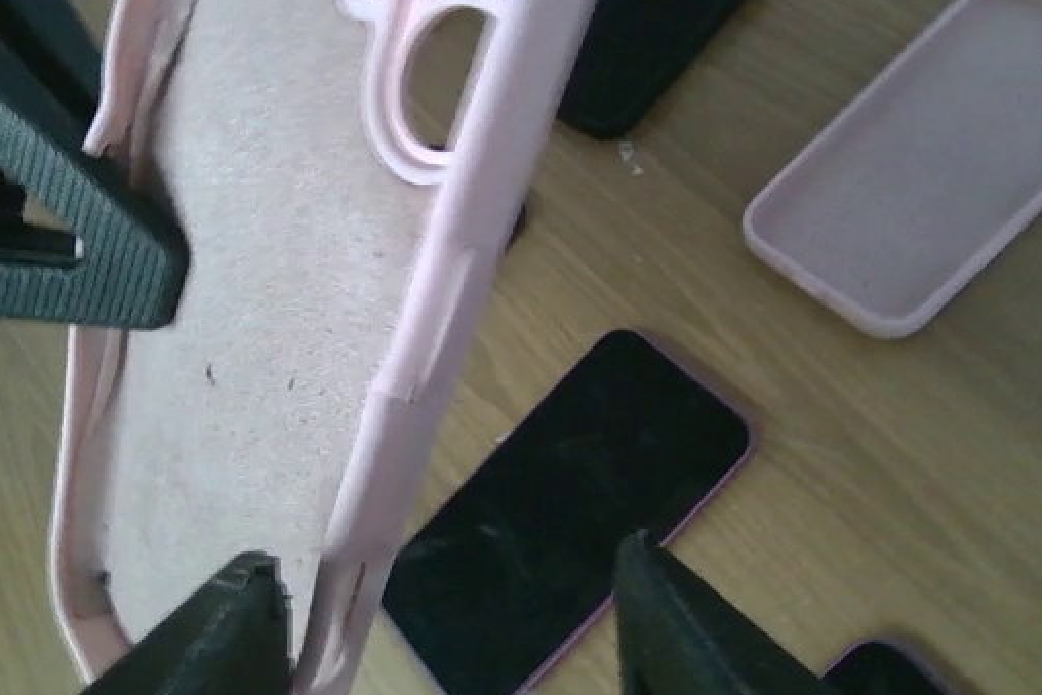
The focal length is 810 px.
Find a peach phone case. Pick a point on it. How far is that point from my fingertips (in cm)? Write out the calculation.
Where the fingertips would meet: pixel (454, 594), depth ≈ 9.6 cm
Peach phone case: pixel (950, 152), depth ≈ 29.7 cm
Forward = object depth - fingertip depth = 29.7 - 9.6 = 20.1 cm
Right of the fingertips ≈ 18.6 cm
Down from the fingertips ≈ -9.5 cm
Total distance = sqrt(forward^2 + right^2 + down^2) = sqrt(20.1^2 + 18.6^2 + (-9.5)^2) = 29.0 cm
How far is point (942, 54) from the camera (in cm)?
31.2
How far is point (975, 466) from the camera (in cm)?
25.8
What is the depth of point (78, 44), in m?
0.146
